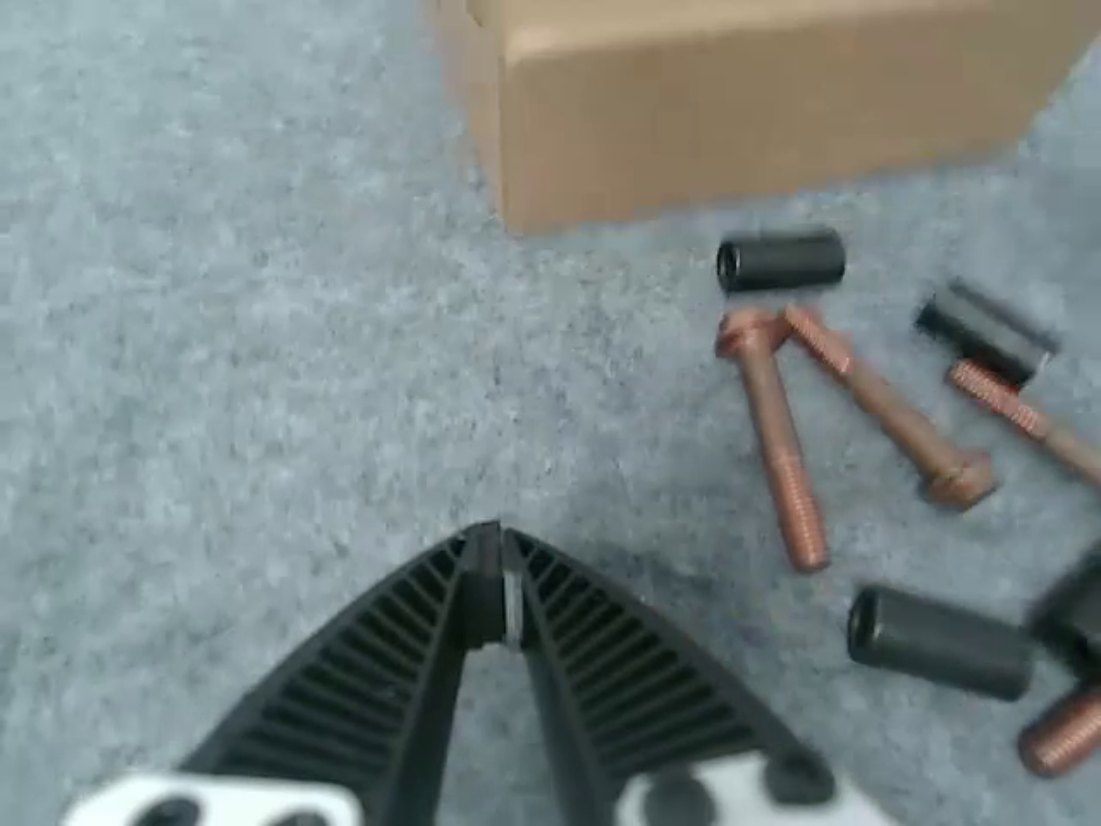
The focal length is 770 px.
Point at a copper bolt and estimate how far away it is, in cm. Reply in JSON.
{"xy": [750, 334], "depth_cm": 21.6}
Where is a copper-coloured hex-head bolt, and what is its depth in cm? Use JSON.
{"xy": [1057, 744], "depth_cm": 16.6}
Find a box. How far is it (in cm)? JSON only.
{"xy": [613, 110], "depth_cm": 20.8}
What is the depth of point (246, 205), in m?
0.25
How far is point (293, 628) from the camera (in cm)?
18.1
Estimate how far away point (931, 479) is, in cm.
20.1
